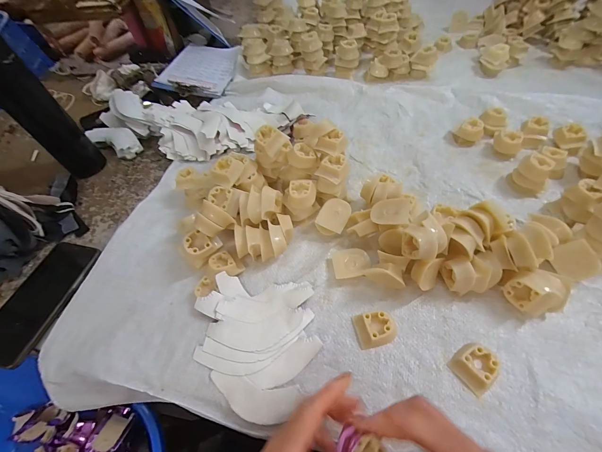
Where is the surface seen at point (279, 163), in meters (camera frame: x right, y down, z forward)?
(-0.032, -0.094, 0.417)

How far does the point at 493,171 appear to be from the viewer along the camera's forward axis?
44.4 centimetres

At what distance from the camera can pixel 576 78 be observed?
0.57 metres

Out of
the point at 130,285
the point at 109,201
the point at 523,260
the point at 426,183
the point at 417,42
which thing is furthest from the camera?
the point at 417,42

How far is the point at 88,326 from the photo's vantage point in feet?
1.13

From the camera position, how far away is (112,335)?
13.27 inches

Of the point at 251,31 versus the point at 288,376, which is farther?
the point at 251,31

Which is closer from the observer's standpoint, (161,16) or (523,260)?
(523,260)

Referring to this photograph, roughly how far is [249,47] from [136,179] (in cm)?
37.8

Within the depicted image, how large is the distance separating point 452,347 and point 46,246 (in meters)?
0.58

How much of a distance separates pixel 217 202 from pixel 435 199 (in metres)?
0.32

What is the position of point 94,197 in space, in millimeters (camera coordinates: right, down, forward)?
(-365, -51, 493)

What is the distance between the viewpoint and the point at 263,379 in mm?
299

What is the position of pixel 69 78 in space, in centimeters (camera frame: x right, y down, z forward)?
(-63.9, -40.8, 77.0)

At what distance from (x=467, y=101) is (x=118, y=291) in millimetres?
667

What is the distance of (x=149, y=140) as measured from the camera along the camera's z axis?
576mm

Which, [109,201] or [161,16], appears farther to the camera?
[161,16]

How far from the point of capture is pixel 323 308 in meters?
0.34

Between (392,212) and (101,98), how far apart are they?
0.73 metres

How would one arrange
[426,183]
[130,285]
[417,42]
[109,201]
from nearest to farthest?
[130,285]
[426,183]
[109,201]
[417,42]

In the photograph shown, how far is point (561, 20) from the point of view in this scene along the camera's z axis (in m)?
0.61

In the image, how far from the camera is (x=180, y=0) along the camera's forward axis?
69.0cm

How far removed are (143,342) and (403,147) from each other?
48.2cm
